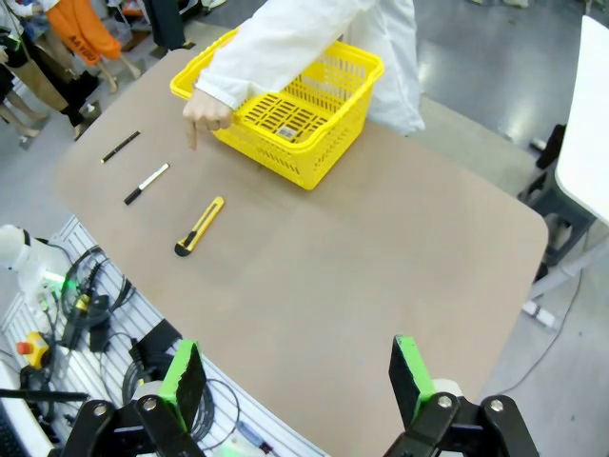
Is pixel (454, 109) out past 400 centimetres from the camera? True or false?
False.
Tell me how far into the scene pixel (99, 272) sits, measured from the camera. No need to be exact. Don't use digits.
Seventy-six centimetres.
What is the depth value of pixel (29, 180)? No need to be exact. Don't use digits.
Two hundred four centimetres.
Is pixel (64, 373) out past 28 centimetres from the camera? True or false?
True.
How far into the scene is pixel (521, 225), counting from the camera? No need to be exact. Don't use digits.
Fifty-four centimetres.
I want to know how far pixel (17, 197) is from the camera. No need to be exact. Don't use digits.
Two hundred one centimetres.
